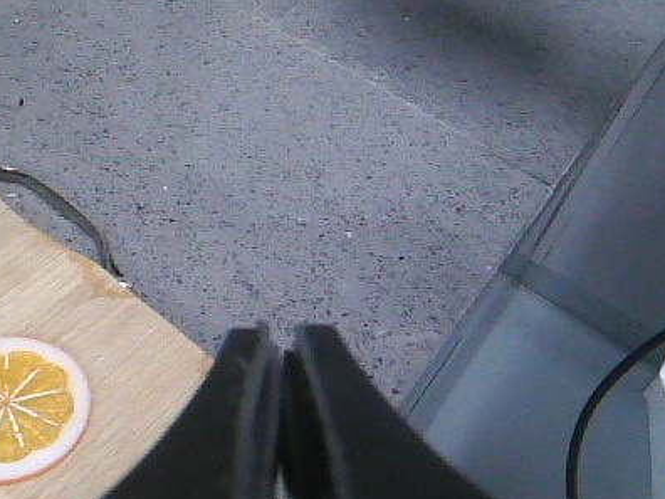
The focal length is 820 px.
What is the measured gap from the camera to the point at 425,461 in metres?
0.09

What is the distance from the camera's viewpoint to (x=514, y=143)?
47.0 centimetres

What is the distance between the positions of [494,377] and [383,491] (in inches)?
52.66

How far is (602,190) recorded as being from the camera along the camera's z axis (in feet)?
4.13

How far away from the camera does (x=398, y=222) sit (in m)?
0.41

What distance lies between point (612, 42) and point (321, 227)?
0.909 feet

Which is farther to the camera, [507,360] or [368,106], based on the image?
[507,360]

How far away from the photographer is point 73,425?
0.29m

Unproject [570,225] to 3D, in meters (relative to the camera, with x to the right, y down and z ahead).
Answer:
(0.375, -0.039, 1.336)

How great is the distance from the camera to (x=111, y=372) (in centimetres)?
31.1

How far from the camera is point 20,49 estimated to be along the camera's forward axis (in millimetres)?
442

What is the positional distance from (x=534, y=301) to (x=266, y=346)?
142.9cm

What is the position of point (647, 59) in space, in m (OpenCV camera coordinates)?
(0.206, -0.125, 0.550)

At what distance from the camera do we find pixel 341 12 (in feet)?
1.71

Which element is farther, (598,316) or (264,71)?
(598,316)

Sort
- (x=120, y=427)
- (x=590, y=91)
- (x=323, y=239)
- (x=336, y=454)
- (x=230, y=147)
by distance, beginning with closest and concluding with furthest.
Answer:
1. (x=336, y=454)
2. (x=120, y=427)
3. (x=323, y=239)
4. (x=230, y=147)
5. (x=590, y=91)

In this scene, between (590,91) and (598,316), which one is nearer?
(590,91)

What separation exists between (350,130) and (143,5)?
155 mm

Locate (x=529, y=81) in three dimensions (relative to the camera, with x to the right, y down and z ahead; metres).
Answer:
(0.121, -0.104, 0.511)

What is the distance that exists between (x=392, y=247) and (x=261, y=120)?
0.10 metres

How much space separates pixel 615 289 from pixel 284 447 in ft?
4.42

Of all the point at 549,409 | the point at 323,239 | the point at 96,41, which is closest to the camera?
the point at 323,239

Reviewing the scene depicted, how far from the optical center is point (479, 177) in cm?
44.6
